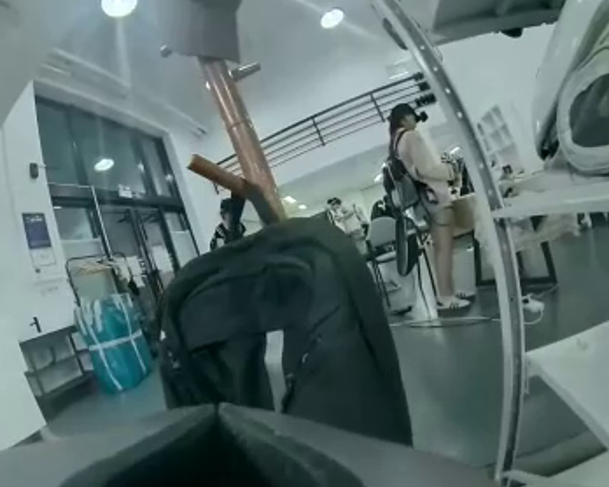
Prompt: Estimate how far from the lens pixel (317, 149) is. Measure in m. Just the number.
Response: 5.80

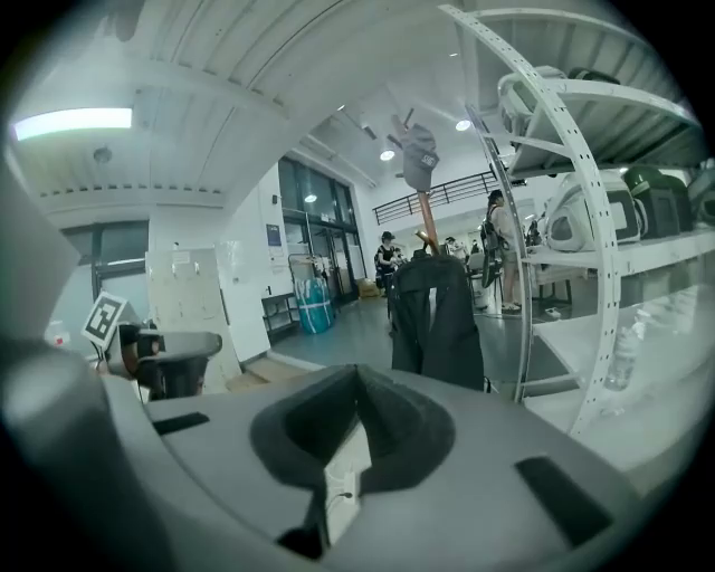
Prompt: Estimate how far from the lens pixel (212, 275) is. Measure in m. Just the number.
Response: 1.79

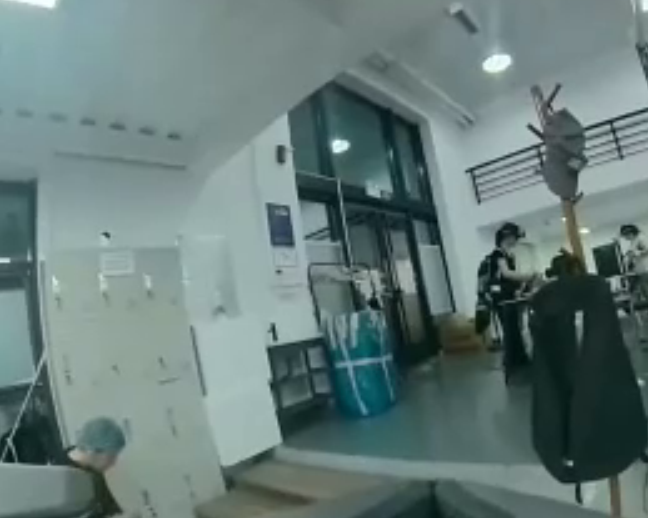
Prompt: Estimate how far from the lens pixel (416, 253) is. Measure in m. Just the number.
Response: 5.77

